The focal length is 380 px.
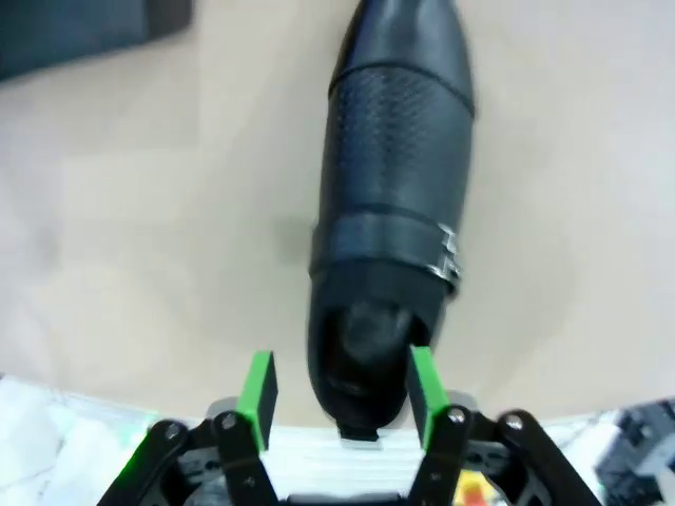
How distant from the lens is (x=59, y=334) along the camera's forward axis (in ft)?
1.024

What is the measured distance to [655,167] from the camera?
222 millimetres

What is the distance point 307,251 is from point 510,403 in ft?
0.795

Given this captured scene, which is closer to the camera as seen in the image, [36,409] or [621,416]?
[621,416]

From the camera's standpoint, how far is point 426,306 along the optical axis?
0.581 ft

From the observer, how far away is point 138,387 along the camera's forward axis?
0.332 metres

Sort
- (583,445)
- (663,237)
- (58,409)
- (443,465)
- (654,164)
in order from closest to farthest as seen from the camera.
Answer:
(443,465) < (654,164) < (663,237) < (583,445) < (58,409)

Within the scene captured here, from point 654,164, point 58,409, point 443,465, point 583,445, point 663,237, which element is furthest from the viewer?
point 58,409

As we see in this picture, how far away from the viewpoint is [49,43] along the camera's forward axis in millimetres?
142

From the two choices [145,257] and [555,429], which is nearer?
[145,257]

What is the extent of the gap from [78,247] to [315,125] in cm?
21.8

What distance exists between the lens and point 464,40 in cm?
18.1

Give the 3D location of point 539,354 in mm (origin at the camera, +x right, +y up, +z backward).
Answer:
(179, -82, -298)

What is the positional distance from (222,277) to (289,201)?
0.079 m

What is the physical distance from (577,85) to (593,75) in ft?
0.056

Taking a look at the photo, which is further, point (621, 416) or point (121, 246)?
point (621, 416)

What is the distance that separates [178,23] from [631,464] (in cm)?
208.3

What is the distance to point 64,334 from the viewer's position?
1.020 ft

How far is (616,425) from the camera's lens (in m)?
0.522

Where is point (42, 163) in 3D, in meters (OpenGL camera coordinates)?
(-0.237, 0.079, -0.237)

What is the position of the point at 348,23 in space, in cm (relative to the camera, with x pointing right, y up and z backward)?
(0.7, 14.1, -19.8)

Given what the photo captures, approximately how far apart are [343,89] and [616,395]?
0.411m

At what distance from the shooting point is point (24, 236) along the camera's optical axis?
0.266 metres
